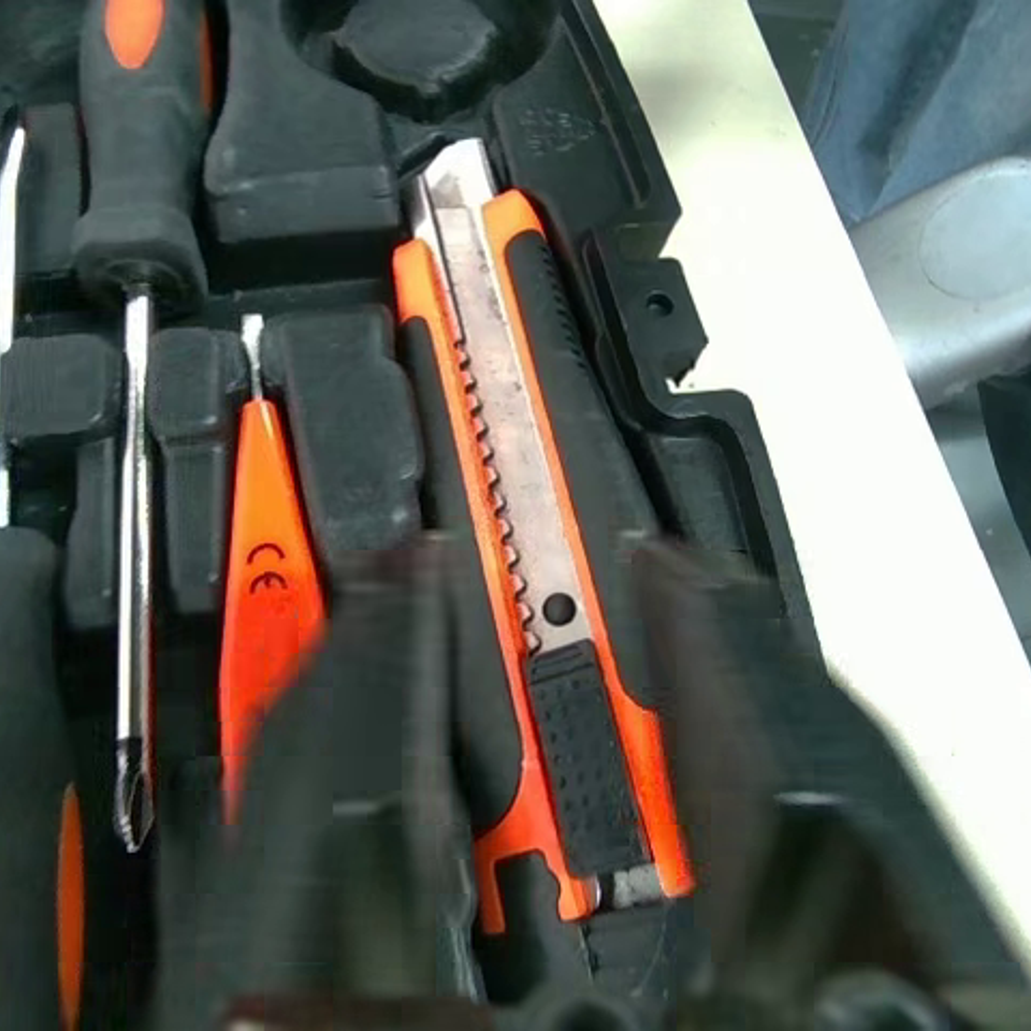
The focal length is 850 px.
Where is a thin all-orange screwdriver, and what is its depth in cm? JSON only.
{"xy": [269, 581], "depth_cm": 12.9}
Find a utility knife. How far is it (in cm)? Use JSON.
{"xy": [525, 495], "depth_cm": 14.0}
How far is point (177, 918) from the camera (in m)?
0.114
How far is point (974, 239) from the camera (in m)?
0.367
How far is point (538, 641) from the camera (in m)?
0.131
